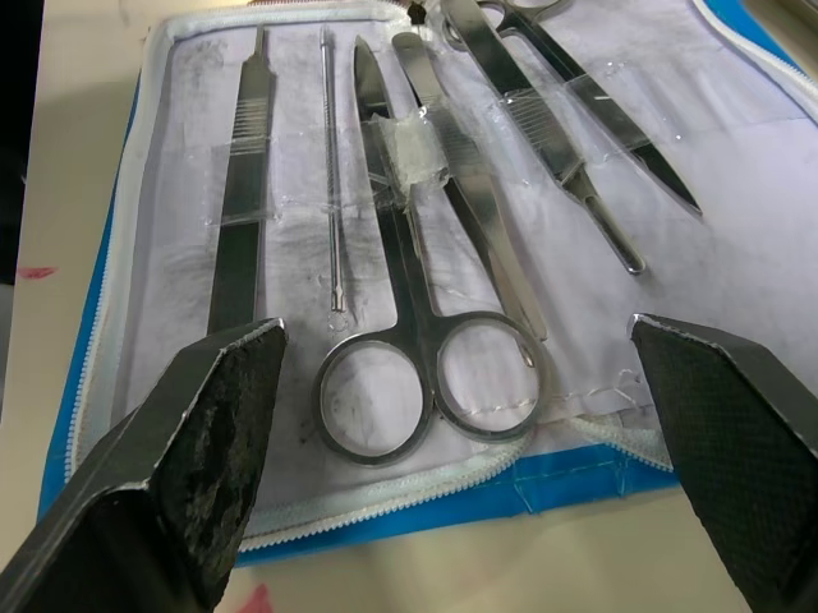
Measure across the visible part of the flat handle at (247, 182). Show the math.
Real span: about 1.1 cm
Edge pixels: (226, 180), (266, 185)
Apparent span = sqrt((266 - 226)^2 + (185 - 180)^2) = 40 px
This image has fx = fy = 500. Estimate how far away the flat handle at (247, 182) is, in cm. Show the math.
Depth = focal length * real span / apparent span = 500 * 1.1 / 40 = 13.8 cm
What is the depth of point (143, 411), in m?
0.063
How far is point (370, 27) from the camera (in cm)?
16.7
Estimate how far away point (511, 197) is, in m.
0.124
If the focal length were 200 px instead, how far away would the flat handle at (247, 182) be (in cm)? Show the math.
Depth = focal length * real span / apparent span = 200 * 1.1 / 40 = 5.5 cm
